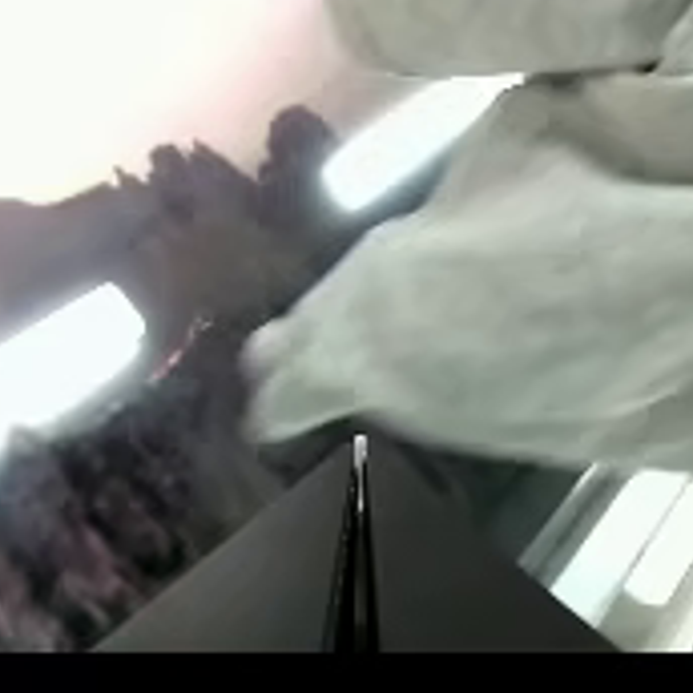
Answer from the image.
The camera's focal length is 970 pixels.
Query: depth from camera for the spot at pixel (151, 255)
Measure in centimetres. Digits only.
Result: 56.4
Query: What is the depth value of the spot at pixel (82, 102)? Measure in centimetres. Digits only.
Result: 57.8
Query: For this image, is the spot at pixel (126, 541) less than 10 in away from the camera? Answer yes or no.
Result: No
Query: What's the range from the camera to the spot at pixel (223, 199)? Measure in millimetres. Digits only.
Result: 602
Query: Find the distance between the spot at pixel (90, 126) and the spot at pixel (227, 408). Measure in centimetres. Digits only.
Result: 18.7
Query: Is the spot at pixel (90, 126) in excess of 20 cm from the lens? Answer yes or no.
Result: Yes
